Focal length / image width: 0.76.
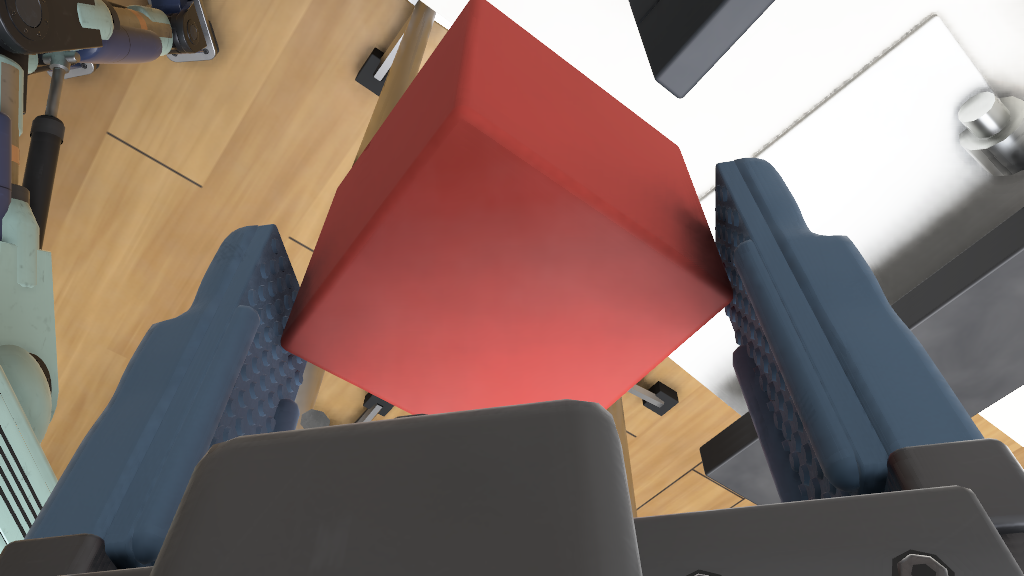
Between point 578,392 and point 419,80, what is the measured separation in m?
0.073

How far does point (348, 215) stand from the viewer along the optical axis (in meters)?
0.152

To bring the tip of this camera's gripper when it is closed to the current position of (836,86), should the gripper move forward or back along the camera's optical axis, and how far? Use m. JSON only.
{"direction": "forward", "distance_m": 0.276}

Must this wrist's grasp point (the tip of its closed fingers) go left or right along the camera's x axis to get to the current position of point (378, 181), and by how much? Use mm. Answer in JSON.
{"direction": "left", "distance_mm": 22}

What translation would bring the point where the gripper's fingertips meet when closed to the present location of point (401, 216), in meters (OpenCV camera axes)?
(-0.016, -0.004, -0.031)

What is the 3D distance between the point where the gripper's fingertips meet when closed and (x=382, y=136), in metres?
0.038

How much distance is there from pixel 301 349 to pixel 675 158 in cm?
9.0

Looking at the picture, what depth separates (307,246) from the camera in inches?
53.06

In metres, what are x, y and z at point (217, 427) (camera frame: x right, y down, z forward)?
(-0.045, 0.021, 0.119)

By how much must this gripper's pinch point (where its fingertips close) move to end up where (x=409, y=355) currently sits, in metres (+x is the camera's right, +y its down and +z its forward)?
(-0.017, 0.020, -0.013)

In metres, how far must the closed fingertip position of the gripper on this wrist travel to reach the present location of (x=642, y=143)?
0.038

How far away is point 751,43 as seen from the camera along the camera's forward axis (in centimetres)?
42.0

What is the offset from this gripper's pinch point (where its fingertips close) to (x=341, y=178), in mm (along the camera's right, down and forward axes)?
(-275, -170, 1109)

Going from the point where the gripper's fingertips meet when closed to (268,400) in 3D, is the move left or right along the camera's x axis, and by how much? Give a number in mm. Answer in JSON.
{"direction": "left", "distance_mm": 41}

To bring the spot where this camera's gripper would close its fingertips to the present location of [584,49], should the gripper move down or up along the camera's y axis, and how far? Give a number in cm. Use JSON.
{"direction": "up", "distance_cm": 12.2}

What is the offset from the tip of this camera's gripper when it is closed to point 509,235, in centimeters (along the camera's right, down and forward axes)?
(0.2, -0.1, -2.9)

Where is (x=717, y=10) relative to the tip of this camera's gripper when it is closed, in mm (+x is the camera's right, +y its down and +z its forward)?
(71, -86, 106)

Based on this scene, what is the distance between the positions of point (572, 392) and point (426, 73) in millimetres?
72

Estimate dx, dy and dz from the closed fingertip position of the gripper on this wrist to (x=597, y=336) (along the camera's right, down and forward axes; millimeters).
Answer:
(18, 16, -16)

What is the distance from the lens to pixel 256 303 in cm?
13.8
